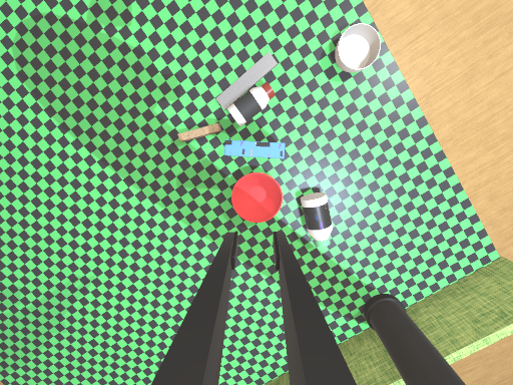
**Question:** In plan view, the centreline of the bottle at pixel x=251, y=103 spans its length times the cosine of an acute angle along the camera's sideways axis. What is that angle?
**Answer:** approx. 36°

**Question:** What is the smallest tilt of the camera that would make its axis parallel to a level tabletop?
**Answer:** approx. 79°

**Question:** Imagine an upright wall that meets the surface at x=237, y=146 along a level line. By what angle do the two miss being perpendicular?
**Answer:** approx. 0°

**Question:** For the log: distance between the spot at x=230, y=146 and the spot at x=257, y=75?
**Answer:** approx. 190 mm

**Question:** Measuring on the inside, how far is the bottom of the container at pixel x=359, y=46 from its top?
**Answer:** approx. 31 mm

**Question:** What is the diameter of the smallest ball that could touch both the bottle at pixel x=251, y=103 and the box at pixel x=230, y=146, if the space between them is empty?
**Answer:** approx. 27 mm

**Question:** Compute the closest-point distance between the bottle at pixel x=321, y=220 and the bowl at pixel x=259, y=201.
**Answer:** approx. 38 mm

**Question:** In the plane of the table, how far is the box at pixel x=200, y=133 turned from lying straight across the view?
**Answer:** approx. 15°

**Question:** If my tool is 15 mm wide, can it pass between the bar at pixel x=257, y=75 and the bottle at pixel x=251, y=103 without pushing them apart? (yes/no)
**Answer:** no

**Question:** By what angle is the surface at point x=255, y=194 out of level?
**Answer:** approx. 0°

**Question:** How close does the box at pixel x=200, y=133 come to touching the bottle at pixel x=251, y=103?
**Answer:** approx. 31 mm

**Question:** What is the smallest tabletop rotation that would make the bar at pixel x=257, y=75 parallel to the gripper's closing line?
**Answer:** approx. 39°

